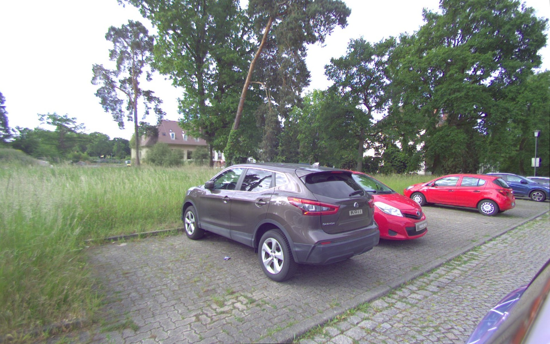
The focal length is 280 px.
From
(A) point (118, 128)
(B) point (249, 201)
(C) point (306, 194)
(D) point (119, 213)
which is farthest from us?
(A) point (118, 128)

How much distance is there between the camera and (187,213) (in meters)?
6.06

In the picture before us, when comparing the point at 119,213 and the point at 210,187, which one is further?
the point at 119,213

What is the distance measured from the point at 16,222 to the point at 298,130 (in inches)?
2193

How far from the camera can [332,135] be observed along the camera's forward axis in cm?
3601

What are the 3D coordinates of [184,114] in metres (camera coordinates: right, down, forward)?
(-9.87, -5.96, 32.38)

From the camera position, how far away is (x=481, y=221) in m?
8.98

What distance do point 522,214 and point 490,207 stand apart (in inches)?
55.6

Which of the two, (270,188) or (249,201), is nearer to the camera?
(270,188)

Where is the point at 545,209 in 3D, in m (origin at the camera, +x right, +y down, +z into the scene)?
(11.77, 1.70, 12.22)

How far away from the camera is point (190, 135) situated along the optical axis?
32907mm

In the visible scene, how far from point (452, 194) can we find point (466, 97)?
1125 inches

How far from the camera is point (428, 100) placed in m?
43.6

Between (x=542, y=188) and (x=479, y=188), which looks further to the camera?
(x=542, y=188)

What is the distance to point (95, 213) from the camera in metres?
6.00

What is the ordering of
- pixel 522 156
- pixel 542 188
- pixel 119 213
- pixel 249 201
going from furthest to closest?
pixel 522 156
pixel 542 188
pixel 119 213
pixel 249 201

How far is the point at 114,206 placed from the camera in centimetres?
647

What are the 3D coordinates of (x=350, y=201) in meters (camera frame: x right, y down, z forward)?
(1.08, 0.43, 3.90)

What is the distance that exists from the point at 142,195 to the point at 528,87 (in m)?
48.5

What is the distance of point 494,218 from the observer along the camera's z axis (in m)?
9.65

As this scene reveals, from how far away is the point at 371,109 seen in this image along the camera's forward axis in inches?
1412

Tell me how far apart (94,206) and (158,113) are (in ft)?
130

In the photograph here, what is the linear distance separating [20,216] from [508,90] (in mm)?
44380
